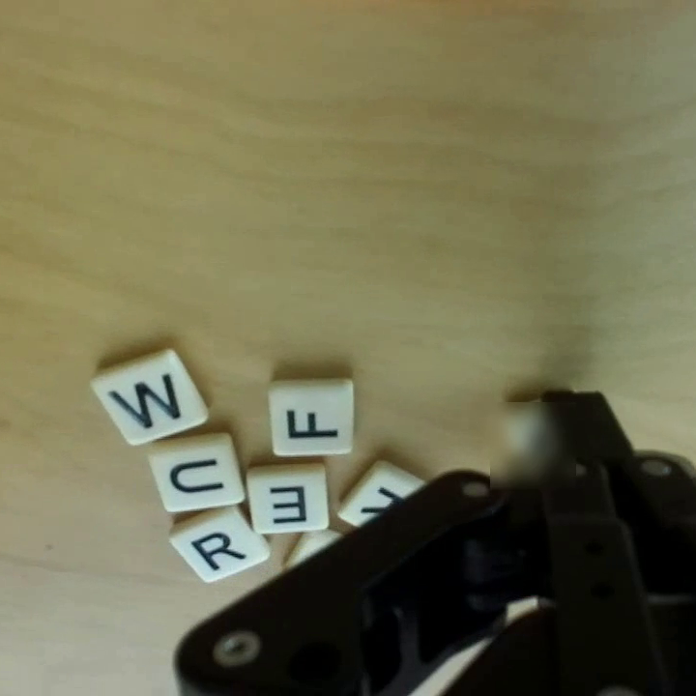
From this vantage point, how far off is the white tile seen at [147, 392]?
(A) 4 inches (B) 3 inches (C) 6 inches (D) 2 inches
C

